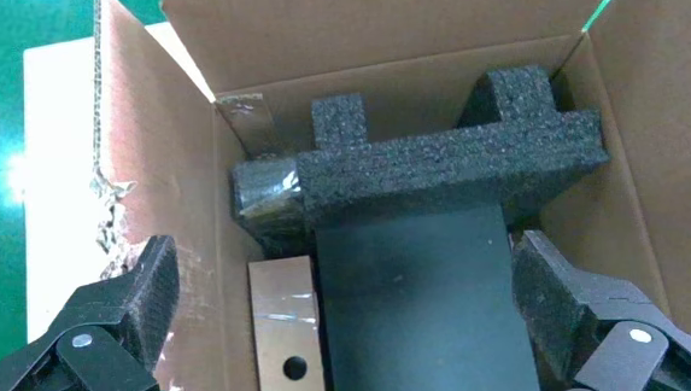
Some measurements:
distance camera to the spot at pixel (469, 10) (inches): 12.7
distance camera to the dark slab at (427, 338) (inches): 17.4
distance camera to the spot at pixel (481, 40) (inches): 13.8
